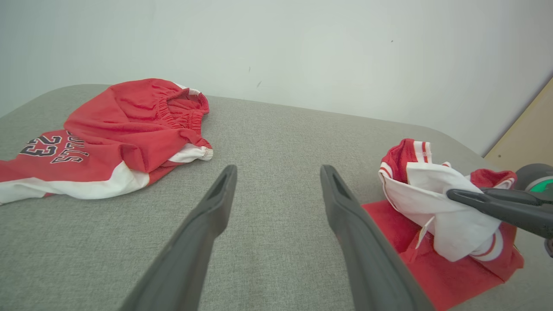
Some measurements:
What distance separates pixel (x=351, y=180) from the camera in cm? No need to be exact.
Roughly 31 centimeters.
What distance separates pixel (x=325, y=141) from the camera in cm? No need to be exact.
Roughly 37 centimeters.
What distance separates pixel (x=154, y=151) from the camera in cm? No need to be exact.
Roughly 22 centimeters.
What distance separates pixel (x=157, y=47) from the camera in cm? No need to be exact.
Roughly 47 centimeters.
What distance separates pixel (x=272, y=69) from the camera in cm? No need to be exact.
Roughly 56 centimeters.
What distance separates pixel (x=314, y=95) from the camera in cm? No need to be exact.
Roughly 64 centimeters.
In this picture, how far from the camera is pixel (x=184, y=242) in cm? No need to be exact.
Roughly 6 centimeters.
